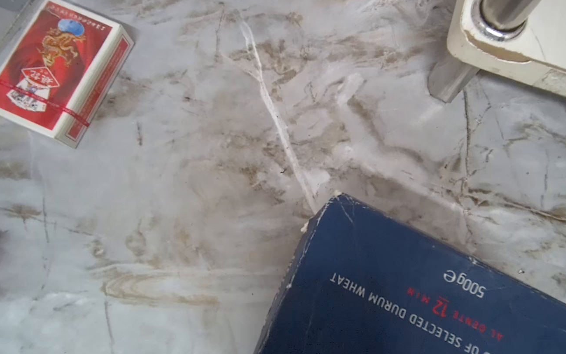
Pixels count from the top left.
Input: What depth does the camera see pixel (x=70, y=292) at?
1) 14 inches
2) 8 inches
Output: 2
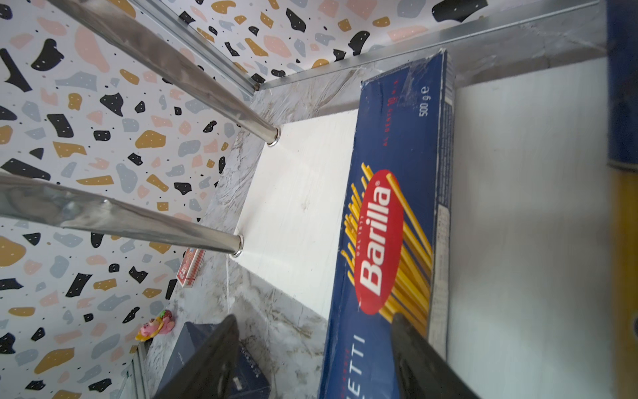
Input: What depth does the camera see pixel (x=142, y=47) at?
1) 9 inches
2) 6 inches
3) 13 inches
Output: 1
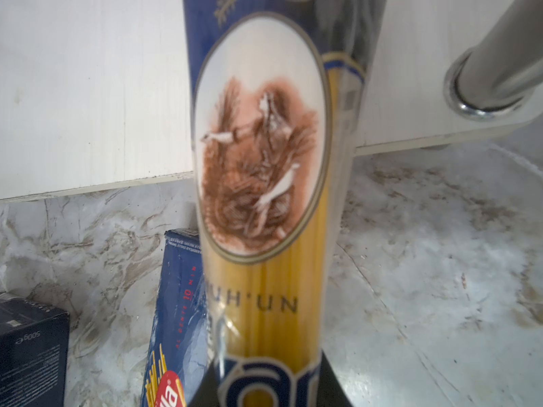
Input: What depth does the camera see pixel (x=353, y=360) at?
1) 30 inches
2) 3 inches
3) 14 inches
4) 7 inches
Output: 4
